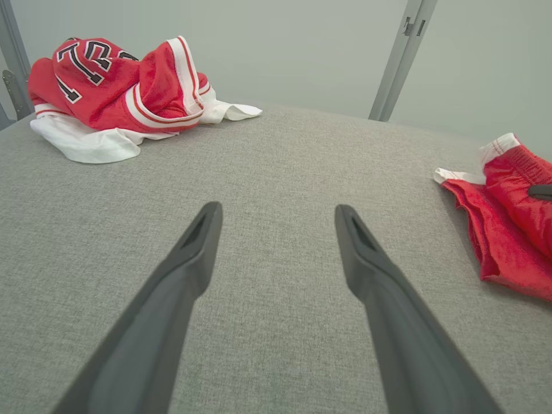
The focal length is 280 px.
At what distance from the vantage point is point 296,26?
24.69 inches

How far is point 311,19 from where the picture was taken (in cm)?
61.7

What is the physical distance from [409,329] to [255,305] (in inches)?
5.40

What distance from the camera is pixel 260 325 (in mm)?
179

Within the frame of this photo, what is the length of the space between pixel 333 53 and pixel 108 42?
20.59 inches

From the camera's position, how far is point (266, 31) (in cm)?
63.5

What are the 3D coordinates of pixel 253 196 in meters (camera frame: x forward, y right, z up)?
(0.255, -0.020, 0.010)

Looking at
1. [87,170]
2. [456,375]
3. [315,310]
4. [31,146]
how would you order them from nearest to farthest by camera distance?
[456,375] < [315,310] < [87,170] < [31,146]

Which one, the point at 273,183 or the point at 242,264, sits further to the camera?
the point at 273,183

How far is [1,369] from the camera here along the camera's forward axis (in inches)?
5.71

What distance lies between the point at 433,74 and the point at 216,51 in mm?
543

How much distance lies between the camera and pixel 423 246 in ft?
0.778

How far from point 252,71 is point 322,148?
46.5 centimetres

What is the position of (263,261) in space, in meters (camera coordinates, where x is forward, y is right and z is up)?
(0.208, -0.009, -0.040)

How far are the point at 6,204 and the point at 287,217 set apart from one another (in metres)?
0.230

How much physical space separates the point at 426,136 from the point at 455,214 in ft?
0.645

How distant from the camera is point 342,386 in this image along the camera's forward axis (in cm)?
16.3

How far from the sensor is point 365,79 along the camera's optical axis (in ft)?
2.280

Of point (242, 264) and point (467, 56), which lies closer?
point (242, 264)

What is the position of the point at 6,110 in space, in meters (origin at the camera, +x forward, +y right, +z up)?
(0.678, -0.698, 0.249)

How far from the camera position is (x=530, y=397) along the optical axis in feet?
0.562

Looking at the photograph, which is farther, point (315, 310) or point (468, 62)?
point (468, 62)

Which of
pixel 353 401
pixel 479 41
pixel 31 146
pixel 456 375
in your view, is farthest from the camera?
pixel 479 41
